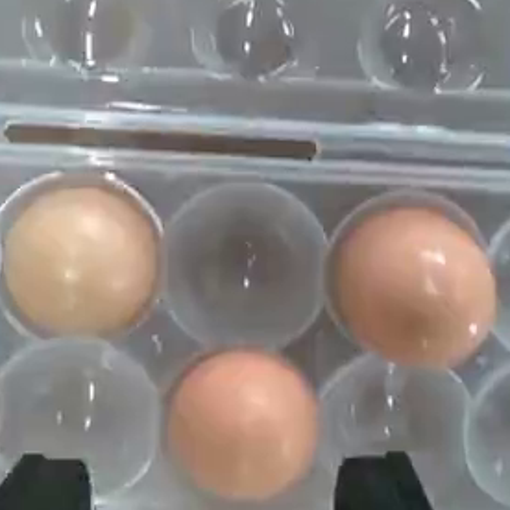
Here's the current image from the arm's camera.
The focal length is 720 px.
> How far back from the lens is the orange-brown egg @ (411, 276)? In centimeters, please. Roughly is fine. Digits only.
19
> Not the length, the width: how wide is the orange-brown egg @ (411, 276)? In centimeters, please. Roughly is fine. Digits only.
4
